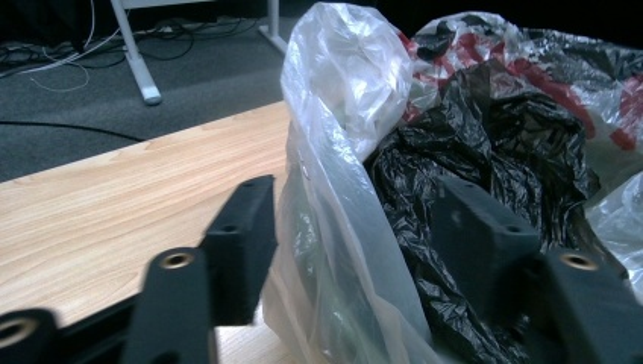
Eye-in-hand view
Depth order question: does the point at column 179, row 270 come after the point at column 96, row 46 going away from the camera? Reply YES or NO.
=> NO
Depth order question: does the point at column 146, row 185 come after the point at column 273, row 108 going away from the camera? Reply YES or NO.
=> NO
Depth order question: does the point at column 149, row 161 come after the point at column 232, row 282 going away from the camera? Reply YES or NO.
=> YES
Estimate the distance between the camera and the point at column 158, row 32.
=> Somewhere near 178.0 centimetres.
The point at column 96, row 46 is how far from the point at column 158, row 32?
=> About 31.9 centimetres.
